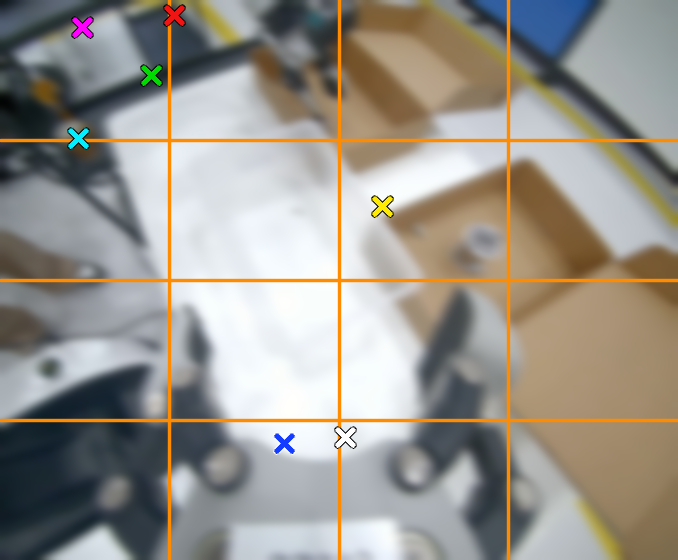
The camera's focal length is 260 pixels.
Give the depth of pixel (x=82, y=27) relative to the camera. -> 151 centimeters
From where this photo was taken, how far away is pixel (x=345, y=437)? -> 32 centimeters
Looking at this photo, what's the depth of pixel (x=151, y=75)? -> 76 centimeters
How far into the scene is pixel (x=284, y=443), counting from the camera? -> 31 centimeters
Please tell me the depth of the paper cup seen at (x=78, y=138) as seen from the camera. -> 62 centimeters
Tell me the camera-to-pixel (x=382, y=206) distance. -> 43 centimeters
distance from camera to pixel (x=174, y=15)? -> 140 centimeters
